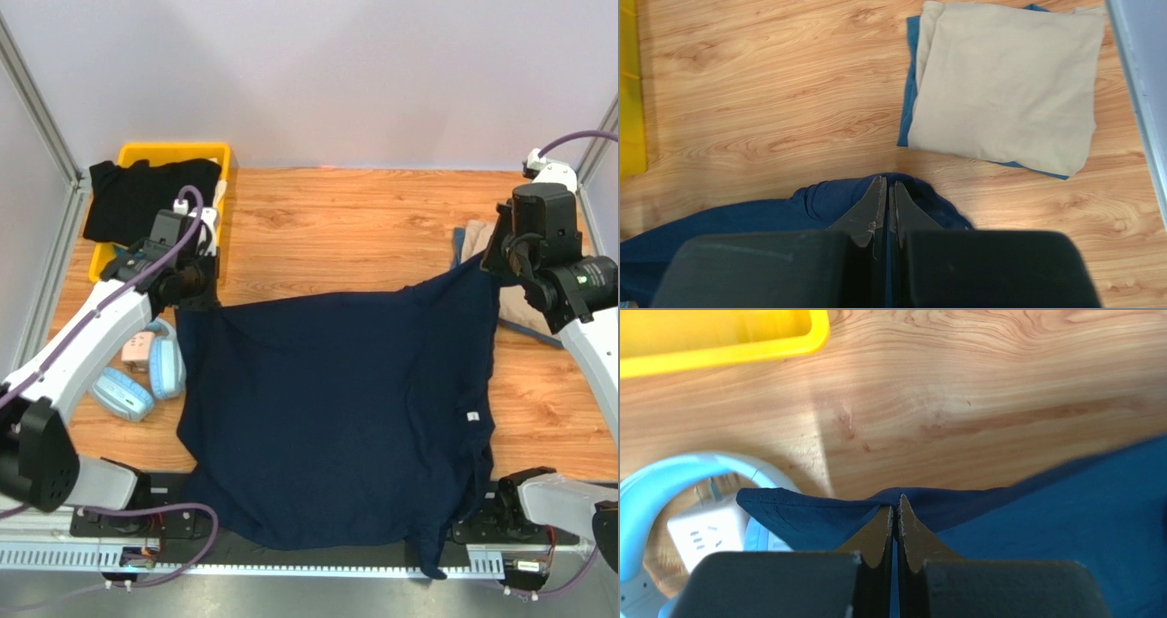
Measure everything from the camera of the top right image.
Give an estimate of the distance between the blue cloth located at x=907, y=122 and the point at x=818, y=97. (Unit: millimetres)
160 mm
Which would the camera see as farther away: the point at x=937, y=296 or the tan t-shirt located at x=1005, y=90?
the tan t-shirt located at x=1005, y=90
The blue cloth located at x=907, y=122 — depth in millimetres?
405 mm
